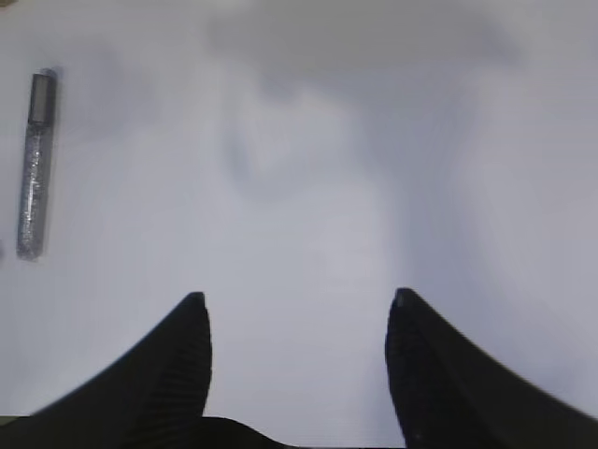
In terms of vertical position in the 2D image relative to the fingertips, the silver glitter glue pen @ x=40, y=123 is further up.
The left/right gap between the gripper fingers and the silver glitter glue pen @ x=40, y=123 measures 16.5 centimetres to the left.
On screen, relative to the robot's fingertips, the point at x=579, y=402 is lower.
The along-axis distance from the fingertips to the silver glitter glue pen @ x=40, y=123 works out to 20.5 centimetres.
